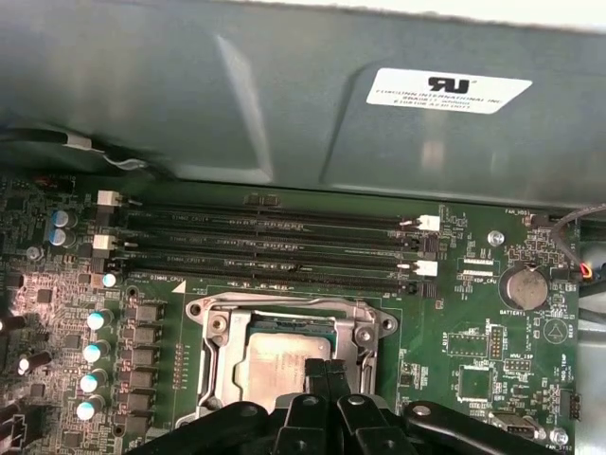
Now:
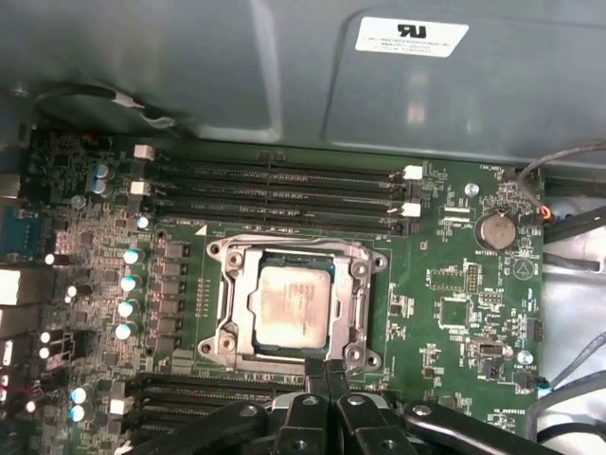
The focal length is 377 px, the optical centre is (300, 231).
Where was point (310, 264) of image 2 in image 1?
[306, 329]
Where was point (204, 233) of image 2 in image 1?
[182, 290]
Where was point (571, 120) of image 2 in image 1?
out of view
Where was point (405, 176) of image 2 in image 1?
[420, 227]
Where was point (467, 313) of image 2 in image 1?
[490, 383]
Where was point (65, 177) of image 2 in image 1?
[20, 224]
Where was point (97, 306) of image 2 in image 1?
[56, 377]
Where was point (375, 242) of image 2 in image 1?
[383, 300]
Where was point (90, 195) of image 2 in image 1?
[49, 246]
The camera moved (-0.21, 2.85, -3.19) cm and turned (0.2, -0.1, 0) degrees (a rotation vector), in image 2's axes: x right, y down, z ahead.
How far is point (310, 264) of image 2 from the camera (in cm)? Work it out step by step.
Same point in image 1: (306, 329)
Lens distortion: small
With the camera's turn undone = (306, 329) rotated by (-0.2, 0.1, 0) degrees = (307, 330)
Shift in y = 330 - 264 = 66 px
Pixels from centre = 330 - 231 = 99 px
Depth = (focal length · move down - pixels from centre · move ahead) / shift = (377 · 2.85 - 99 · (-3.19)) / 66 = (1074.45 - (-315.81)) / 66 = 1390.26 / 66 = 21.1 cm
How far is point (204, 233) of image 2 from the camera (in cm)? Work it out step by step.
Same point in image 1: (182, 290)
Lens distortion: small
With the camera's turn undone = (182, 290) rotated by (-0.2, 0.1, 0) degrees = (183, 291)
Shift in y = 291 - 233 = 58 px
Pixels from centre = 291 - 231 = 60 px
Depth = (focal length · move down - pixels from centre · move ahead) / shift = (377 · 2.85 - 60 · (-3.19)) / 58 = (1074.45 - (-191.4)) / 58 = 1265.85 / 58 = 21.8 cm
